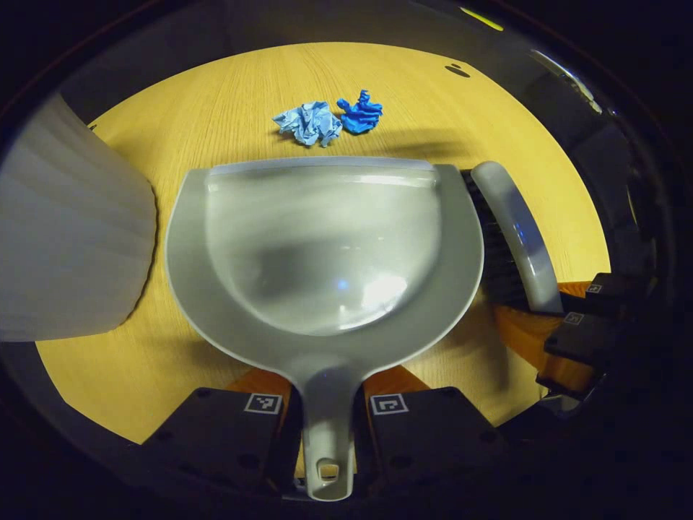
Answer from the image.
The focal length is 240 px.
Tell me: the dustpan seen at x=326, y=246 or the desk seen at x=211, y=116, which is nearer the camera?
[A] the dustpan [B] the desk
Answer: [A]
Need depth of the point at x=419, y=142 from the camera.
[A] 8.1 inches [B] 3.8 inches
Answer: [A]
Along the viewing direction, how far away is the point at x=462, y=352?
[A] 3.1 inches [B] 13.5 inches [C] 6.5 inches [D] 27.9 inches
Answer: [C]
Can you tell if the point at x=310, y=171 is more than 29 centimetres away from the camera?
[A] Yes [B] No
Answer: [B]
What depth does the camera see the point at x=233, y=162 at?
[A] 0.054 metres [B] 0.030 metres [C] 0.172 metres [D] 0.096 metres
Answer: [C]
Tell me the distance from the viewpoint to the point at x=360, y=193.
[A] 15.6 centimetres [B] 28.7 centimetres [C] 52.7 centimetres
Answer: [A]
